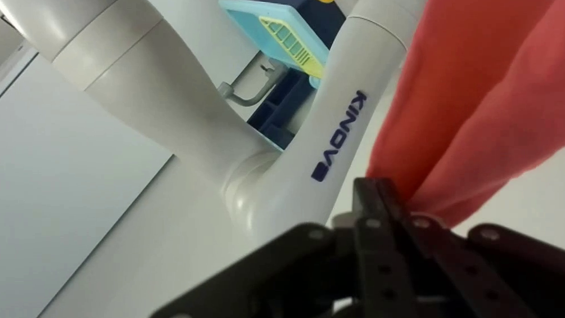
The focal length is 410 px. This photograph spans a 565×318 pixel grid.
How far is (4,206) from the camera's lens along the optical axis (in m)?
1.427

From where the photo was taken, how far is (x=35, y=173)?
1.441m

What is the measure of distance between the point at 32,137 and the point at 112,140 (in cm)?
25.2

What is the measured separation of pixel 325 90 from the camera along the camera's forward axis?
40.1 centimetres

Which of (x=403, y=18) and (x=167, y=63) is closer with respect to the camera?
(x=167, y=63)

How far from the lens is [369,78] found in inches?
15.70

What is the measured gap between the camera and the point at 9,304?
155.4 centimetres

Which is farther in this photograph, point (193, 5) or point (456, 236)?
point (193, 5)

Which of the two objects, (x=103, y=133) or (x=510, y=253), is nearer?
(x=510, y=253)

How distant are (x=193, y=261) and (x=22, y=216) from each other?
0.663m

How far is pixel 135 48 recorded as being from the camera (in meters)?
0.335

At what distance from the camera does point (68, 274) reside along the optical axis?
5.351 feet

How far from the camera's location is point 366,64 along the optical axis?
15.59 inches

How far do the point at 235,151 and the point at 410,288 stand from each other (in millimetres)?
345

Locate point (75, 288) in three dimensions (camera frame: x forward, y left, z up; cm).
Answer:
(160.4, 78.7, -49.1)

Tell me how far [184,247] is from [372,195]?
4.239 feet

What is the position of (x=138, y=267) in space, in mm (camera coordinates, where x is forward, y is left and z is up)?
(1442, 496, -373)
